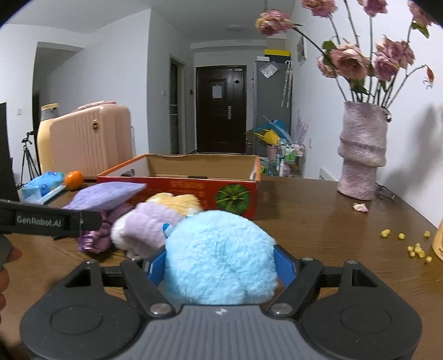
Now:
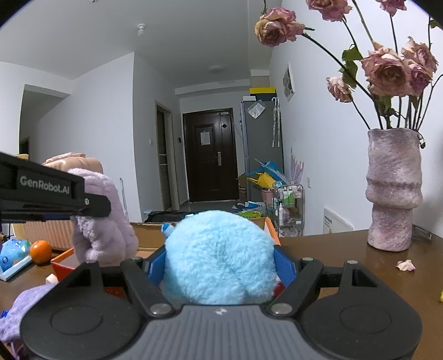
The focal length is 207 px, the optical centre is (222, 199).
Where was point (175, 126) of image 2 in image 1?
[188, 78]
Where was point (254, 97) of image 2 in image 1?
[268, 58]
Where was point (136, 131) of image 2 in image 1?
[149, 82]
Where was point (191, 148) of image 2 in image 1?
[202, 100]
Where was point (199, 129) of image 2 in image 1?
[211, 83]
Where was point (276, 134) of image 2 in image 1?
[286, 95]
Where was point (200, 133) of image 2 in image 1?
[212, 87]
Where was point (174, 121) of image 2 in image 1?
[186, 74]
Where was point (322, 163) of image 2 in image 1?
[323, 127]
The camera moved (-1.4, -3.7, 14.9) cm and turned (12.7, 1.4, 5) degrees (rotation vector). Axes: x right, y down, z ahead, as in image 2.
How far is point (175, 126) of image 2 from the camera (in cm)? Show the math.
Match in image 1: (188, 78)
Lens distortion: too large to triangulate
Depth ≈ 420.5 cm
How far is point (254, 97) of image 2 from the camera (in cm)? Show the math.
Match in image 1: (268, 58)
Lens distortion: too large to triangulate
Depth ≈ 273.0 cm
